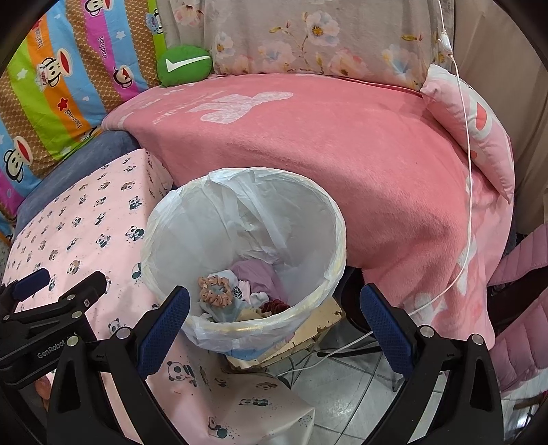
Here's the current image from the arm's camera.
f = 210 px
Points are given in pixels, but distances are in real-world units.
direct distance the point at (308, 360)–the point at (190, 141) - 0.871 m
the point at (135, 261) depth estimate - 0.228 m
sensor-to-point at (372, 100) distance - 0.466 m
